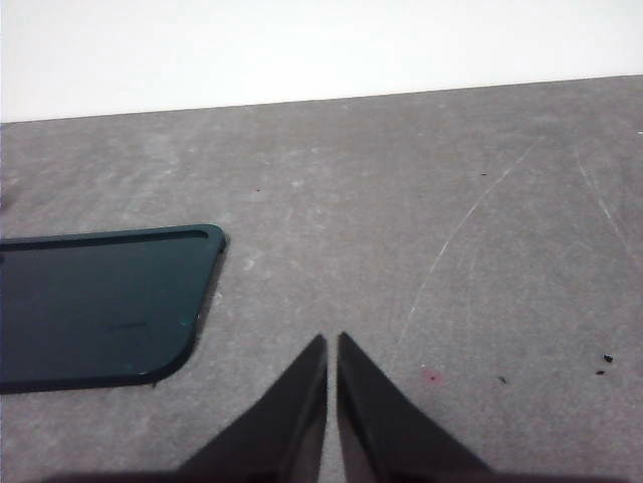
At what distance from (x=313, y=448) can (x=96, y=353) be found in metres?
0.232

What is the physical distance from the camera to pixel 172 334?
288 mm

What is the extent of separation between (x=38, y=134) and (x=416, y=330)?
2.051ft

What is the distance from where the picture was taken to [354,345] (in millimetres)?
112

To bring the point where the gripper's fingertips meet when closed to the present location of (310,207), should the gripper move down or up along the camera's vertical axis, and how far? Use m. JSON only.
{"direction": "up", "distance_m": 0.059}

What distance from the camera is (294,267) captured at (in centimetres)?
34.3

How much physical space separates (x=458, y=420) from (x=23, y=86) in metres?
0.750

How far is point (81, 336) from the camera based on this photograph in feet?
0.964

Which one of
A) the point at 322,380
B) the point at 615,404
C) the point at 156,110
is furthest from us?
the point at 156,110

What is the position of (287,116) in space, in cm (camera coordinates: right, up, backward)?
(-5.8, 17.3, -63.2)

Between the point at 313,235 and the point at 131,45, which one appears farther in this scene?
the point at 131,45

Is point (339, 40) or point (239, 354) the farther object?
point (339, 40)

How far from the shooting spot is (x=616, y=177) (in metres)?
0.421

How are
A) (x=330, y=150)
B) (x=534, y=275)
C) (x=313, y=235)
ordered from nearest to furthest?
(x=534, y=275) → (x=313, y=235) → (x=330, y=150)

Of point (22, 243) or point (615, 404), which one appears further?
point (22, 243)

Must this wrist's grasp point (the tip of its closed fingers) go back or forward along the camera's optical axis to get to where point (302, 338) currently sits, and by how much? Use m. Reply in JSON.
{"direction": "forward", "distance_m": 0.158}

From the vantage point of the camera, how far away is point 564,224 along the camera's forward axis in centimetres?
36.4

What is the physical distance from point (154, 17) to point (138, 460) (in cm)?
58.9

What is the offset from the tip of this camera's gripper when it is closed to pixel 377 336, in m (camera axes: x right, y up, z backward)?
(0.028, -0.030, -0.155)

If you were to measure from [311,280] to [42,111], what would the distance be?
600 millimetres

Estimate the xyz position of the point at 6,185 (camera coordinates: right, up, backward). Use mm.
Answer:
(-361, 61, -507)

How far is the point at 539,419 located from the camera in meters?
0.225

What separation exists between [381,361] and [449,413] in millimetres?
47

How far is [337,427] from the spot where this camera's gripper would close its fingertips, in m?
0.123

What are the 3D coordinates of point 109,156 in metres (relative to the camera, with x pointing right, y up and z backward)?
(-0.270, 0.102, -0.557)

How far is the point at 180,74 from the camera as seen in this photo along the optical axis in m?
0.660

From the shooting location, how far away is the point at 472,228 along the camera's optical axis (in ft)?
1.206
